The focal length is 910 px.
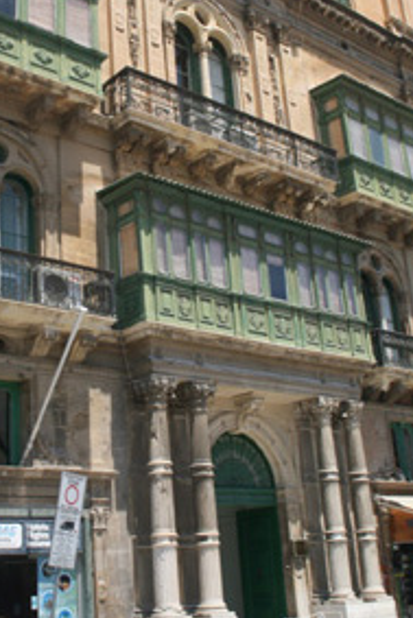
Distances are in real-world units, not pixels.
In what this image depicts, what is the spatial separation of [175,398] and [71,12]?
29.6 ft

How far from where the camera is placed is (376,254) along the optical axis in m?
27.6

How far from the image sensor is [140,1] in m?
23.2

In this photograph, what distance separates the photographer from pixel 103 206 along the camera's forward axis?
66.2ft

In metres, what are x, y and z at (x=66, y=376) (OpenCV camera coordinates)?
(-2.83, 1.36, 18.29)

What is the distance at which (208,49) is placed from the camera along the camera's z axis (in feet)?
81.9

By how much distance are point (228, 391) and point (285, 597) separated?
500 centimetres

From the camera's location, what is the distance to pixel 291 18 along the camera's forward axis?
1094 inches

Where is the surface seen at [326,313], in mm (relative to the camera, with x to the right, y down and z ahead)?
(2944, 87, 22837)

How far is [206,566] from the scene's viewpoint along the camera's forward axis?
18651 millimetres

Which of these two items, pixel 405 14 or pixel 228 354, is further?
pixel 405 14

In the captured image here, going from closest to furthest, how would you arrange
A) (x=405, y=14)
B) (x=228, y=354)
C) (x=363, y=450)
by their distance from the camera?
(x=228, y=354) < (x=363, y=450) < (x=405, y=14)

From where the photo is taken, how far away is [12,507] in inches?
655

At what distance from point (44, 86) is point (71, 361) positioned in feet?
19.2

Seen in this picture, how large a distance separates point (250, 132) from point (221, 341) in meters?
6.63

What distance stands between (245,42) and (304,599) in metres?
15.1

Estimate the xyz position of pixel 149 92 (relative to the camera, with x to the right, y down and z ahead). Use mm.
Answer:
(-1353, -5144, 21350)

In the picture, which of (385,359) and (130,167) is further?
(385,359)

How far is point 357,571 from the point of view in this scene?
22.0m

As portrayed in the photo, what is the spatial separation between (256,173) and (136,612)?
1112cm

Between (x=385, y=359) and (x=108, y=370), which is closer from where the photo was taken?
(x=108, y=370)

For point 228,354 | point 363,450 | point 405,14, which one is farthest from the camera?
point 405,14

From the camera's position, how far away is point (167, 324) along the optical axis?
18873mm
